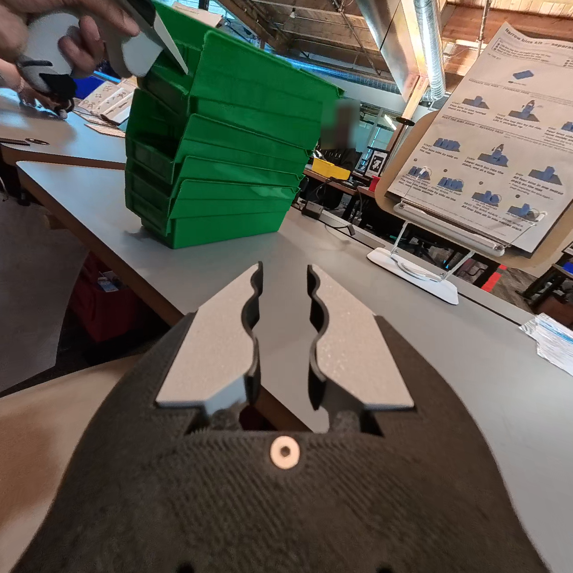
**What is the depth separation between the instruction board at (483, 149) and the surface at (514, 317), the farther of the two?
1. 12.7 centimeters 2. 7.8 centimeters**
1.

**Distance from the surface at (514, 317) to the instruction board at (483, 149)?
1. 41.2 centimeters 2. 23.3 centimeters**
1.

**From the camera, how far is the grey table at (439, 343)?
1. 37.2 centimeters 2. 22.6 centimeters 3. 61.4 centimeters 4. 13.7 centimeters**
1.

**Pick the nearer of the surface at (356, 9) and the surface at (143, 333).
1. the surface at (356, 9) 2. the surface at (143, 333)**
2.

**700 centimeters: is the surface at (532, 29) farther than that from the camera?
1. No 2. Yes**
1.

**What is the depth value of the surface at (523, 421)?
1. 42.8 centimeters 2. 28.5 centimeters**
2.

